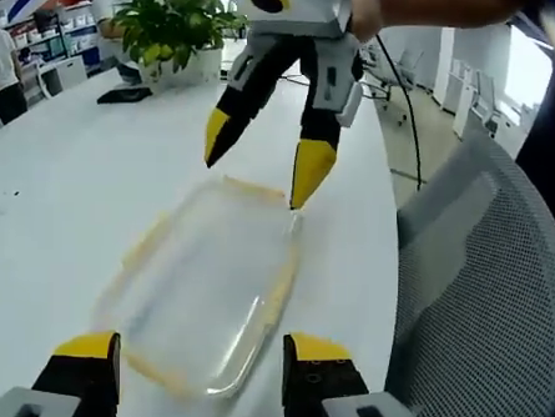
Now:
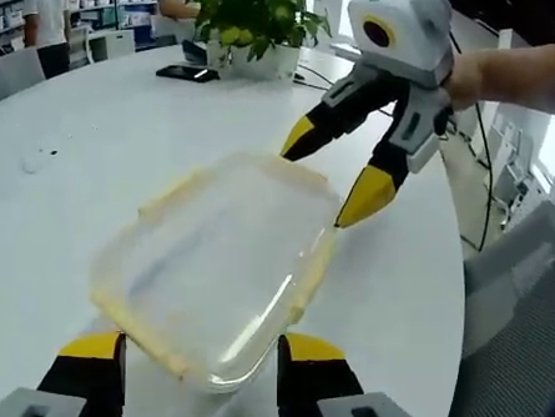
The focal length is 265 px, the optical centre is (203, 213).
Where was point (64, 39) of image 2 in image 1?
[16, 79]
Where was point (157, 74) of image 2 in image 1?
[98, 102]
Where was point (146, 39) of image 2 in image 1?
[97, 61]
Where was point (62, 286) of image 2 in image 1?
[33, 290]
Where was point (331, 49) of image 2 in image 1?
hidden
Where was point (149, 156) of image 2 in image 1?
[89, 180]
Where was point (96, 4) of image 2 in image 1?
[43, 36]
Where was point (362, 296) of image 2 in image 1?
[265, 258]
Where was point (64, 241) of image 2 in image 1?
[31, 258]
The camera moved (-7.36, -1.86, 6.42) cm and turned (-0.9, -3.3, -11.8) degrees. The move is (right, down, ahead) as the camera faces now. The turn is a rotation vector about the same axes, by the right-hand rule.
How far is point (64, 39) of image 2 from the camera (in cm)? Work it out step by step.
In image 1: (16, 79)
Lens distortion: too large to triangulate
Estimated depth ≈ 172.4 cm
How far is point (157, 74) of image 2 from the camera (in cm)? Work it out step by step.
In image 1: (98, 102)
Lens distortion: too large to triangulate
Estimated depth ≈ 65.0 cm
